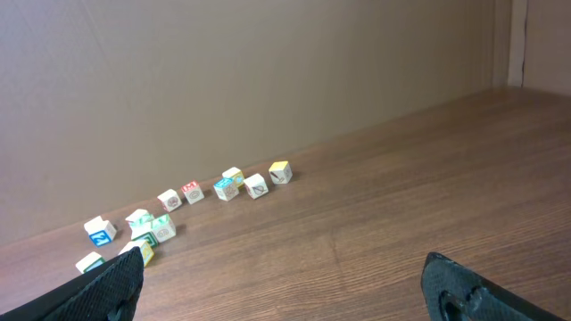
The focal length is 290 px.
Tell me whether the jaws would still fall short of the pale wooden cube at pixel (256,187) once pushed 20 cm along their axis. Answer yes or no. yes
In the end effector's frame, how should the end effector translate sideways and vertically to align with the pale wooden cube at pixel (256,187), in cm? left: 4.8 cm, down: 18.4 cm
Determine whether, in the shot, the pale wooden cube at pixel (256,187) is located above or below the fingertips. above
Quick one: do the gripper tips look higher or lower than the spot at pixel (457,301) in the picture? higher
